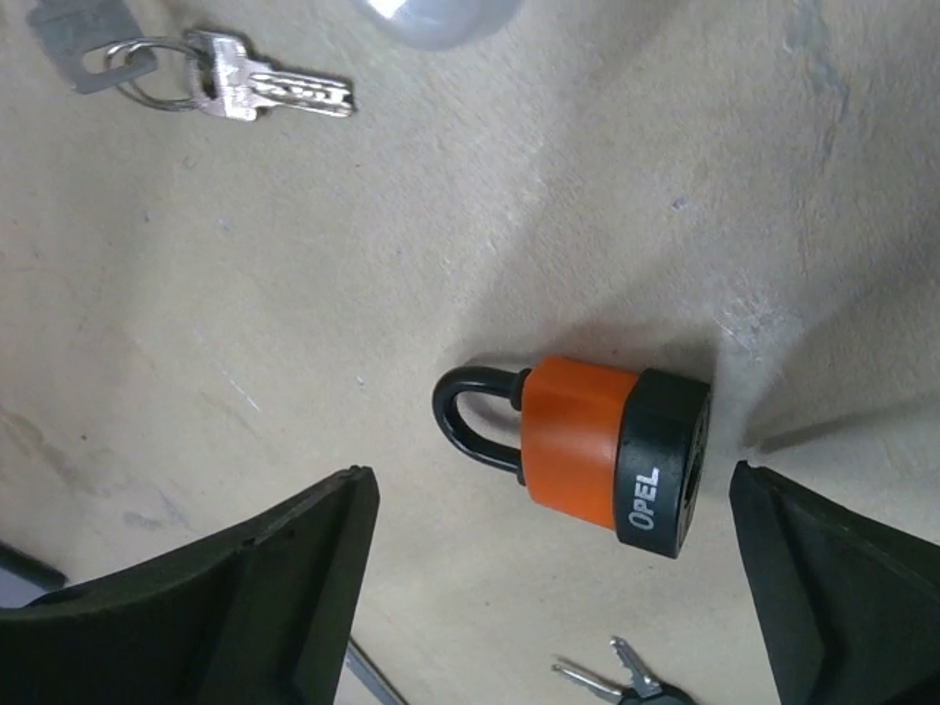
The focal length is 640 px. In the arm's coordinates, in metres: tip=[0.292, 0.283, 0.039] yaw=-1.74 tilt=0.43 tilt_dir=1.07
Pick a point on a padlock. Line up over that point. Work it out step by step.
Padlock: pixel (605, 463)
Going straight down, the gripper lands at: (560, 465)
Error right in the picture ≈ 0.011 m
Error up in the picture ≈ 0.005 m
Picture right, in the arm's axes = (cos(yaw), sin(yaw)) = (cos(-1.74), sin(-1.74)) = (-0.168, -0.986)
Picture up, in the arm's axes = (-sin(yaw), cos(yaw)) = (0.986, -0.168)
Move = error right × picture right + error up × picture up = 0.011 × (-0.168, -0.986) + 0.005 × (0.986, -0.168) = (0.003, -0.012) m
Goal = tip + move = (0.292, 0.283) + (0.003, -0.012) = (0.295, 0.271) m
Distance to move = √(0.003² + (-0.012)²) = 0.012 m
Lined up before moving (within 0.02 m)? 0.012 < 0.02, so yes
